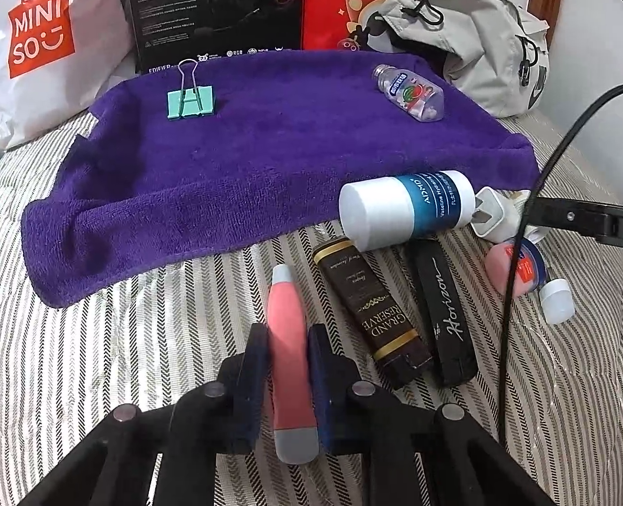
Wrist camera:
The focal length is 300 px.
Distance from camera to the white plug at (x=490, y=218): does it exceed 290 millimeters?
Nope
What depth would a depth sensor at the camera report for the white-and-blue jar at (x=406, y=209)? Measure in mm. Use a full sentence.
From the lens, the white-and-blue jar at (x=406, y=209) is about 136 millimeters away.
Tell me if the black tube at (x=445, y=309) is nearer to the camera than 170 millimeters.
Yep
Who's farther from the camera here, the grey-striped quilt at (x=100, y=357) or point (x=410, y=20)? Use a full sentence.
Given the grey-striped quilt at (x=100, y=357) and point (x=410, y=20), the farther one from the lens is point (x=410, y=20).
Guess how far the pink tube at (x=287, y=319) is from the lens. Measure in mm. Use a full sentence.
Seen from the camera, the pink tube at (x=287, y=319) lies at a depth of 117 millimeters.
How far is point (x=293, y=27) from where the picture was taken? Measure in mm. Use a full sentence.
The estimated depth of point (x=293, y=27) from the camera is 292 millimeters.
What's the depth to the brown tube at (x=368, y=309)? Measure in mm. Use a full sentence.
From where the picture was taken, the brown tube at (x=368, y=309) is about 128 millimeters away.
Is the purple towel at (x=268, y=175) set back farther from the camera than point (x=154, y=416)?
Yep
